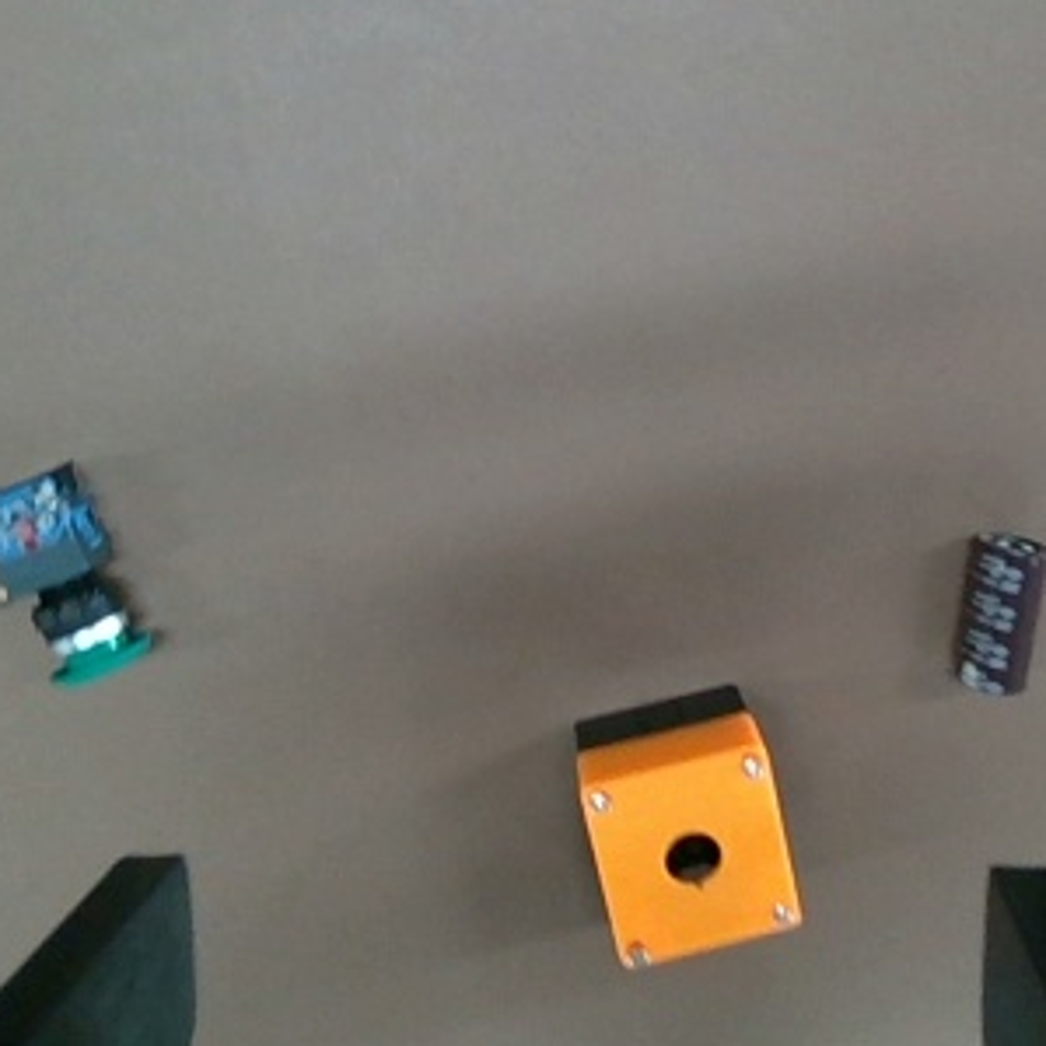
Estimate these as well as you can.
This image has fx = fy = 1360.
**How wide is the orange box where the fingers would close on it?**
The width across the orange box works out to 7.3 centimeters.

